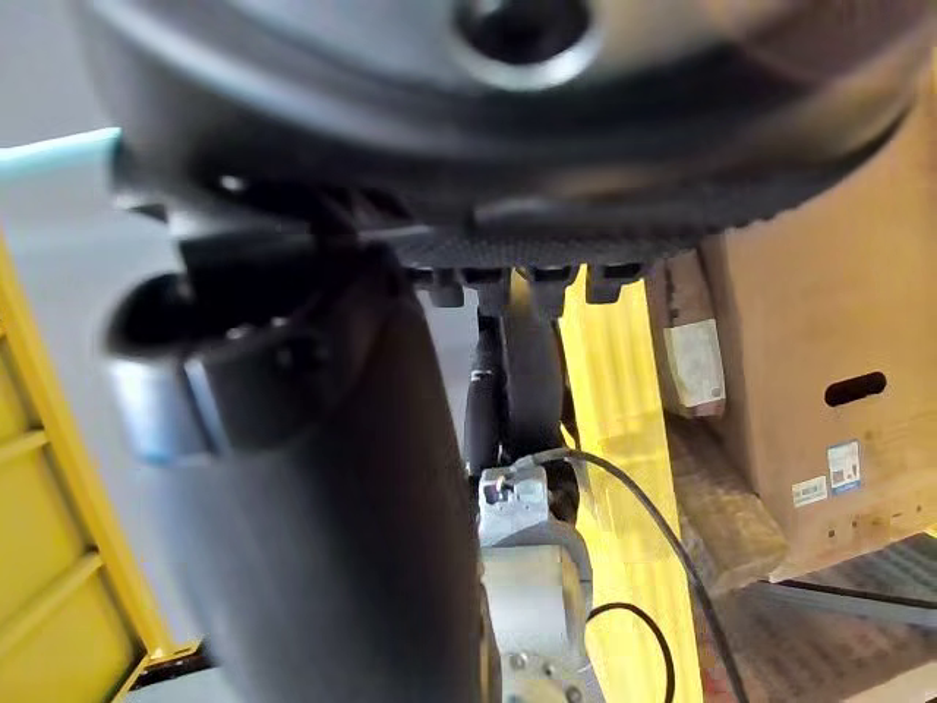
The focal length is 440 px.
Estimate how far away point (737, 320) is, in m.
0.442
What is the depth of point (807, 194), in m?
0.064
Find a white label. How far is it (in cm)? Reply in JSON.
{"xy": [694, 355], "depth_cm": 45.7}
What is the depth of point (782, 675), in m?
0.533
